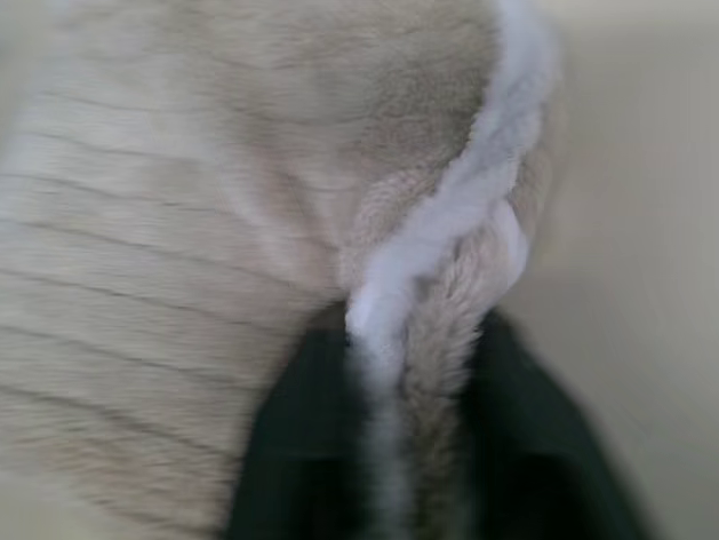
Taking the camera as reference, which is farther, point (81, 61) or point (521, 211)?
point (81, 61)

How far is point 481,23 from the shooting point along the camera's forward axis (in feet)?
0.320

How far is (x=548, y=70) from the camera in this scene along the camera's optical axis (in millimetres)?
90

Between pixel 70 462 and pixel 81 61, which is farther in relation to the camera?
pixel 81 61

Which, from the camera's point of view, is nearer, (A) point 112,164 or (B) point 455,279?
(B) point 455,279

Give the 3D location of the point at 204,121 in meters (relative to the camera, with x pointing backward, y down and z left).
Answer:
(-0.106, -0.035, 0.037)

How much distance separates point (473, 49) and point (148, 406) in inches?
3.90

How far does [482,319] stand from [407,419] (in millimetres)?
20

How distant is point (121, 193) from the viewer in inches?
4.29

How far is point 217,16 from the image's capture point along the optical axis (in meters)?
0.109

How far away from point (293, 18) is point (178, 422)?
0.092 metres

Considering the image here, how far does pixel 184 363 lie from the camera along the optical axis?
9.2 cm

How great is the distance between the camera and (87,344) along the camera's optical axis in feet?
0.313

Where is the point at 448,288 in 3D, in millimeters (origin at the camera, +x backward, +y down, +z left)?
(-75, 3, -15)

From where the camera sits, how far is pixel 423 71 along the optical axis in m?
0.097

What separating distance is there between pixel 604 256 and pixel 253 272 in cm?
7.2

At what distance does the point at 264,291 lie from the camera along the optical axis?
0.096 meters

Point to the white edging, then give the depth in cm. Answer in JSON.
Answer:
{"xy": [436, 243], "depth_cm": 7.6}
